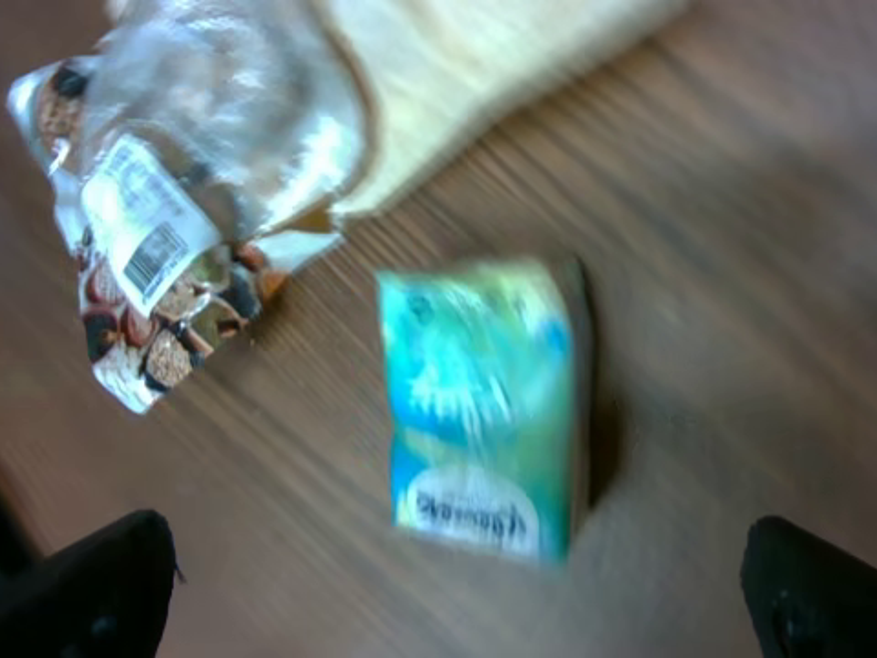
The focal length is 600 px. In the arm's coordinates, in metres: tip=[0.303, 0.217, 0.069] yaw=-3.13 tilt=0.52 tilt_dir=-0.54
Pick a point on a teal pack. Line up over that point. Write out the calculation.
Teal pack: at (481, 344)
Where the gripper would land: (556, 445)
Error right in the picture ≈ -0.018 m
Error up in the picture ≈ 0.022 m
Picture right, in the arm's axes = (cos(yaw), sin(yaw)) = (cos(-3.13), sin(-3.13)) = (-1.000, -0.012)
Picture up, in the arm's axes = (-sin(yaw), cos(yaw)) = (0.012, -1.000)
Move = error right × picture right + error up × picture up = -0.018 × (-1.000, -0.012) + 0.022 × (0.012, -1.000) = (0.018, -0.022) m
Target = tip + move = (0.303, 0.217) + (0.018, -0.022) = (0.321, 0.195) m
Length of the move = √(0.018² + (-0.022)²) = 0.028 m
Lined up already (within 0.02 m)? 0.028 ≥ 0.02, so no
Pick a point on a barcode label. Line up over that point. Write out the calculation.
Barcode label: at (152, 227)
Where the gripper would land: (556, 445)
Error right in the picture ≈ -0.136 m
Error up in the picture ≈ 0.050 m
Picture right, in the arm's axes = (cos(yaw), sin(yaw)) = (cos(-3.13), sin(-3.13)) = (-1.000, -0.012)
Picture up, in the arm's axes = (-sin(yaw), cos(yaw)) = (0.012, -1.000)
Move = error right × picture right + error up × picture up = -0.136 × (-1.000, -0.012) + 0.050 × (0.012, -1.000) = (0.137, -0.048) m
Target = tip + move = (0.303, 0.217) + (0.137, -0.048) = (0.440, 0.169) m
Length of the move = √(0.137² + (-0.048)²) = 0.145 m
Lined up already (within 0.02 m)? 0.145 ≥ 0.02, so no
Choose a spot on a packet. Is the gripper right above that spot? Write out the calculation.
Packet: at (194, 130)
Where the gripper would land: (556, 445)
Error right in the picture ≈ -0.126 m
Error up in the picture ≈ 0.080 m
Picture right, in the arm's axes = (cos(yaw), sin(yaw)) = (cos(-3.13), sin(-3.13)) = (-1.000, -0.012)
Picture up, in the arm's axes = (-sin(yaw), cos(yaw)) = (0.012, -1.000)
Move = error right × picture right + error up × picture up = -0.126 × (-1.000, -0.012) + 0.080 × (0.012, -1.000) = (0.127, -0.078) m
Target = tip + move = (0.303, 0.217) + (0.127, -0.078) = (0.430, 0.139) m
Length of the move = √(0.127² + (-0.078)²) = 0.149 m
Lined up (within 0.02 m)? 0.149 ≥ 0.02, so no
